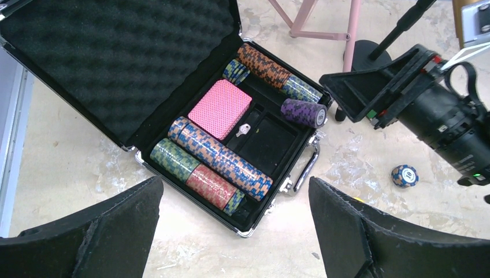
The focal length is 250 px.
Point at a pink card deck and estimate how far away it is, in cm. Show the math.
Position in the image: (221, 109)
Opposite edges: (204, 95), (237, 121)
Size in the image = √((237 - 204)² + (121 - 95)²) = 42 px
Real size ≈ 7.3 cm
Depth = focal length · real size / size in the image = 250 · 7.3 / 42 = 43.5 cm
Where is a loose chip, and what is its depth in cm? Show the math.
Position in the image: (404, 175)
Opposite edges: (391, 178), (417, 174)
Size in the image = √((417 - 391)² + (178 - 174)²) = 26 px
Real size ≈ 4.6 cm
Depth = focal length · real size / size in the image = 250 · 4.6 / 26 = 44.2 cm
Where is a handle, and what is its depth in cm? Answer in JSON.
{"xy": [306, 168], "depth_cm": 43.0}
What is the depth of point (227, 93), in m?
0.43
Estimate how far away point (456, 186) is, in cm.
47.7
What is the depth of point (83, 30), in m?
0.26
